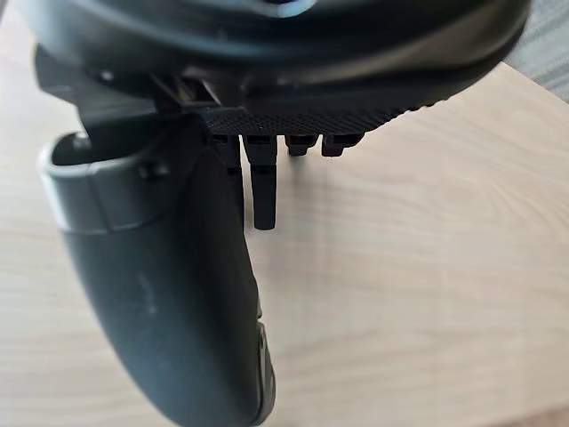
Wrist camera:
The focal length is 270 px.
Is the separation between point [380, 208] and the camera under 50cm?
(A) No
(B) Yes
(B) Yes
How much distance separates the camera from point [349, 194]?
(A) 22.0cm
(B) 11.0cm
(A) 22.0cm
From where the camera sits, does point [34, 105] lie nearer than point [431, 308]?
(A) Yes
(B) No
(A) Yes
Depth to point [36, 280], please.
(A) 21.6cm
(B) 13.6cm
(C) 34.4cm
(B) 13.6cm
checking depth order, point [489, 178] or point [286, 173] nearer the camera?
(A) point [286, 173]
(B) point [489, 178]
(A) point [286, 173]
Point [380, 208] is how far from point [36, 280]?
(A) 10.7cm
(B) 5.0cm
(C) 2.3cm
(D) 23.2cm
(D) 23.2cm
